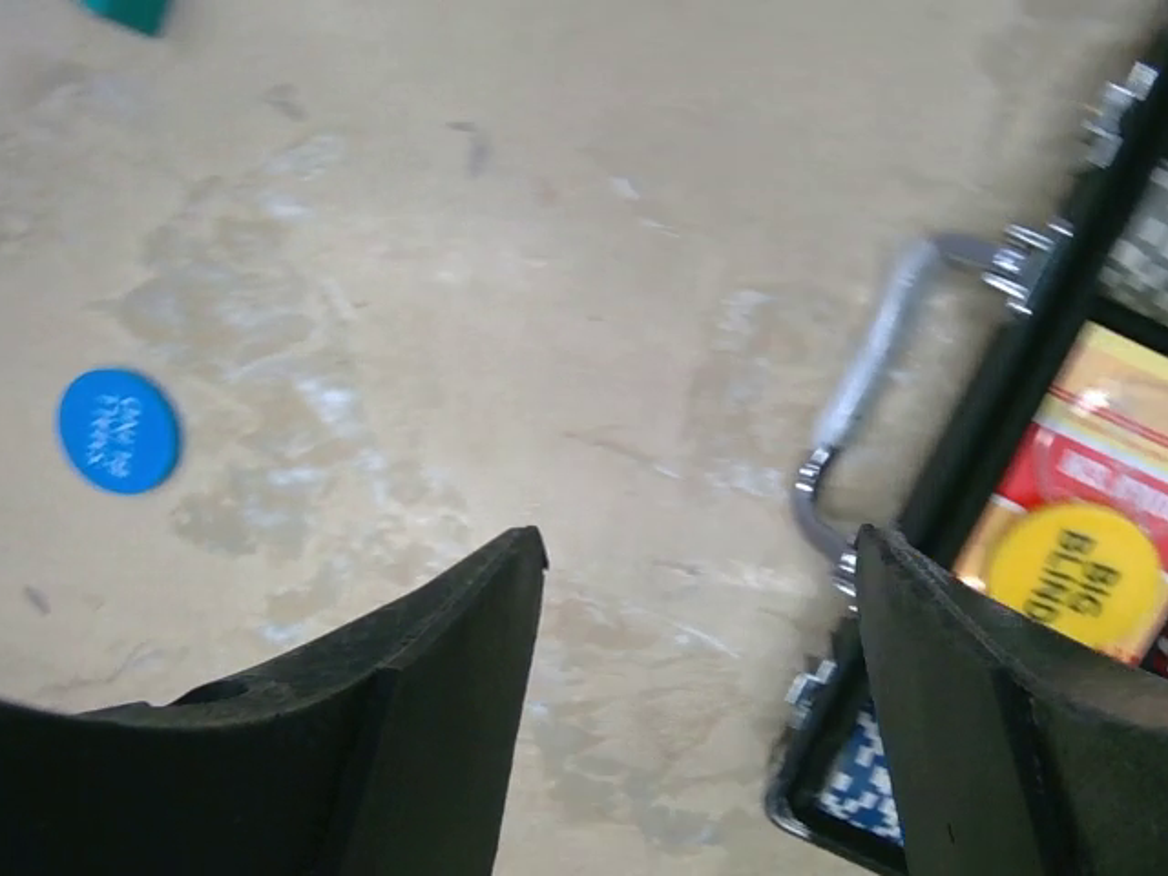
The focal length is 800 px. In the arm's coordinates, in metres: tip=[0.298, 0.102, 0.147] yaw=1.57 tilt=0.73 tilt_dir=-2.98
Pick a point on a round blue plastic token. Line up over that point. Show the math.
Round blue plastic token: pixel (119, 433)
Going straight down, the gripper lands at: (746, 484)
Offset right in the image ≈ -0.246 m
Offset up in the image ≈ 0.015 m
Image right, in the arm's axes = (cos(yaw), sin(yaw)) = (cos(1.57), sin(1.57)) = (0.001, 1.000)
Image up, in the arm's axes = (-sin(yaw), cos(yaw)) = (-1.000, 0.001)
Move = offset right × image right + offset up × image up = -0.246 × (0.001, 1.000) + 0.015 × (-1.000, 0.001) = (-0.015, -0.246) m
Target = tip + move = (0.298, 0.102) + (-0.015, -0.246) = (0.283, -0.144) m
Length of the move = √((-0.015)² + (-0.246)²) = 0.246 m
Lined up to begin with (within 0.02 m)? 0.246 ≥ 0.02, so no
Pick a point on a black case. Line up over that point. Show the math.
Black case: pixel (973, 475)
Going straight down, the gripper lands at: (746, 484)
Offset right in the image ≈ 0.071 m
Offset up in the image ≈ 0.010 m
Image right, in the arm's axes = (cos(yaw), sin(yaw)) = (cos(1.57), sin(1.57)) = (0.001, 1.000)
Image up, in the arm's axes = (-sin(yaw), cos(yaw)) = (-1.000, 0.001)
Move = offset right × image right + offset up × image up = 0.071 × (0.001, 1.000) + 0.010 × (-1.000, 0.001) = (-0.010, 0.071) m
Target = tip + move = (0.298, 0.102) + (-0.010, 0.071) = (0.288, 0.173) m
Length of the move = √((-0.010)² + 0.071²) = 0.072 m
Lined up to begin with (within 0.02 m)? 0.072 ≥ 0.02, so no
